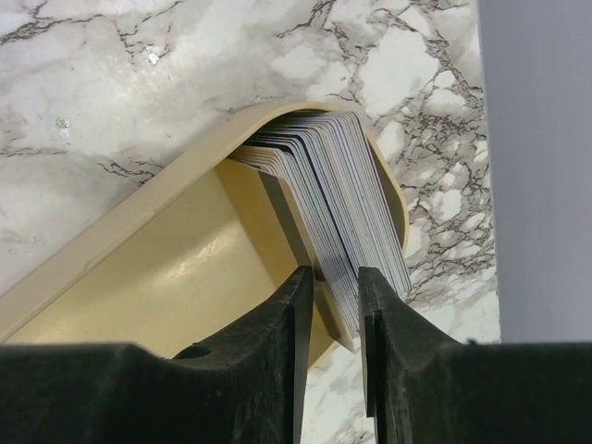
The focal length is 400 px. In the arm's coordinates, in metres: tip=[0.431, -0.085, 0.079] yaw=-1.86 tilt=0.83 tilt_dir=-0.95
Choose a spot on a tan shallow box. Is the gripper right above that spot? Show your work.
Tan shallow box: pixel (181, 259)
Going straight down, the gripper lands at: (337, 274)
Gap right in the image ~ -0.042 m
Gap up in the image ~ -0.003 m
Image right, in the arm's axes = (cos(yaw), sin(yaw)) = (cos(-1.86), sin(-1.86)) = (-0.285, -0.958)
Image up, in the arm's axes = (-sin(yaw), cos(yaw)) = (0.958, -0.285)
Move = gap right * image right + gap up * image up = -0.042 * (-0.285, -0.958) + (-0.003) * (0.958, -0.285) = (0.009, 0.041) m
Target = tip + move = (0.431, -0.085) + (0.009, 0.041) = (0.440, -0.044) m
Length of the move = sqrt(0.009**2 + 0.041**2) = 0.042 m
Lined up (within 0.02 m)? 0.042 >= 0.02, so no
